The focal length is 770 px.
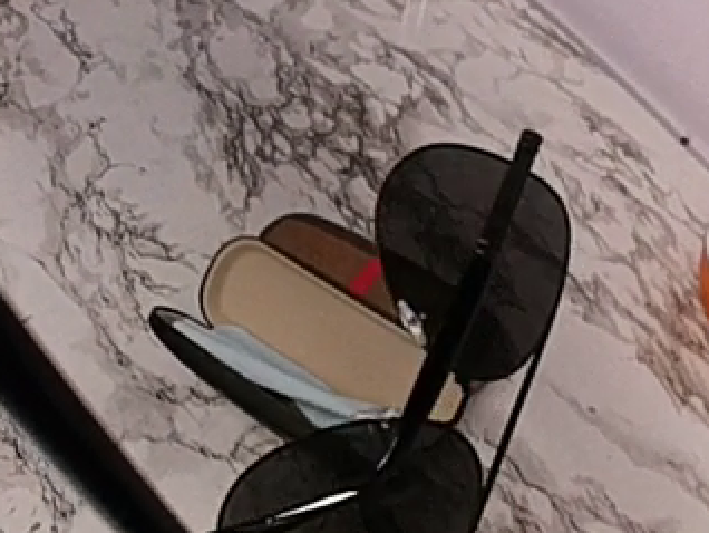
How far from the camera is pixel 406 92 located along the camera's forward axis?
2.071 ft

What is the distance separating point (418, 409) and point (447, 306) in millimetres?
30

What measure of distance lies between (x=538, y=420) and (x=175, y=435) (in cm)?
20.9

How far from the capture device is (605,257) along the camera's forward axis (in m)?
0.546

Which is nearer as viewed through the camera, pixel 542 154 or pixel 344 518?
pixel 344 518

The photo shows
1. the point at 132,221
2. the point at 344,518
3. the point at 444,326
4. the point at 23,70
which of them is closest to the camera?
the point at 344,518

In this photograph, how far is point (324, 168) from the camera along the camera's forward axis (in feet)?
1.802

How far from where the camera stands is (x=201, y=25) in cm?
64.1

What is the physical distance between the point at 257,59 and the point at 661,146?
0.367 meters

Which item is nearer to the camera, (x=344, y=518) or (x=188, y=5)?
(x=344, y=518)

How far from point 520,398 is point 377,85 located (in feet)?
0.988

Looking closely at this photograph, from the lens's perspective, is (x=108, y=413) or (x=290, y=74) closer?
(x=108, y=413)

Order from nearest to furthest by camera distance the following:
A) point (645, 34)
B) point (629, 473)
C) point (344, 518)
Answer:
point (344, 518) → point (629, 473) → point (645, 34)

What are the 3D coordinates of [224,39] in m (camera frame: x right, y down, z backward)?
(-0.111, -0.195, -0.635)

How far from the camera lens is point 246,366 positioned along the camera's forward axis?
1.200 ft

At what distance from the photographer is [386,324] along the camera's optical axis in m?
0.407

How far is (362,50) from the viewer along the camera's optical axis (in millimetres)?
660

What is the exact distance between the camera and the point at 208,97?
22.74 inches

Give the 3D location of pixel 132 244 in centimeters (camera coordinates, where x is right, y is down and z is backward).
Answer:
(-13.9, -1.4, -47.0)

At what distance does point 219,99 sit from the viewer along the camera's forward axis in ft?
1.895

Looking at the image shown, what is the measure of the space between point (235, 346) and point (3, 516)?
0.146 meters

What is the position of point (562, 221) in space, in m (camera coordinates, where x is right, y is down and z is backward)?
(0.056, -0.012, -0.201)
